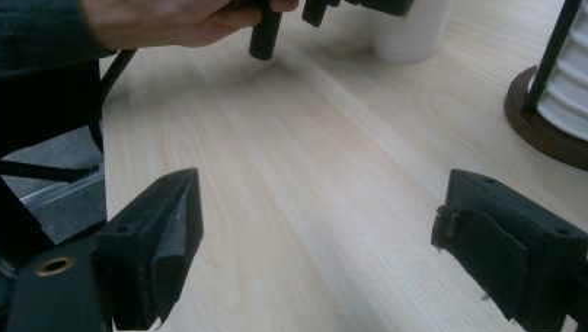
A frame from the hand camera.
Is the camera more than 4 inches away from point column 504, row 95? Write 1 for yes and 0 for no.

1

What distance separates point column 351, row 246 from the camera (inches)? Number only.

6.8

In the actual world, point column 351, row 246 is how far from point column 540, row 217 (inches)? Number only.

4.4

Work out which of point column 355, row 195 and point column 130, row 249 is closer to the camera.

point column 130, row 249

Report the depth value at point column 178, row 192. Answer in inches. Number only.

3.2

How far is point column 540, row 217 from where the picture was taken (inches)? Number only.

2.7

